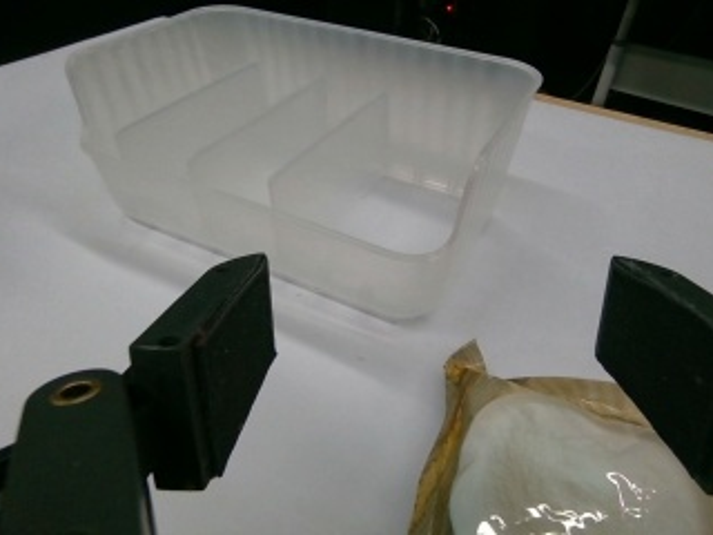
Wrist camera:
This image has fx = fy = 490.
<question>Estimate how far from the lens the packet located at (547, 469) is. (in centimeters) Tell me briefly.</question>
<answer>Approximately 15.3 centimetres.</answer>
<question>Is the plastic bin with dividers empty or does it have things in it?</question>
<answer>The plastic bin looks empty.</answer>
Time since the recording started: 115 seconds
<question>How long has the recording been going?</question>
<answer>115 seconds</answer>
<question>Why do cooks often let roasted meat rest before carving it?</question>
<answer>Resting helps the meat hold on to its juices when it is cut.</answer>
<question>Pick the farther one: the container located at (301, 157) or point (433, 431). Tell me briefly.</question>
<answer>The container located at (301, 157) is further away.</answer>
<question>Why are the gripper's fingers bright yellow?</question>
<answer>The gripper's fingers aren't bright yellow; they are a very dark, nearly black colour.</answer>
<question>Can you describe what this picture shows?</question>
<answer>A translucent plastic bin with dividers stands on a white surface, and a shiny brownish wrapper with something pale inside lies nearer the camera. Two dark gripper fingers reach in from the left and right. The background behind the table is dark.</answer>
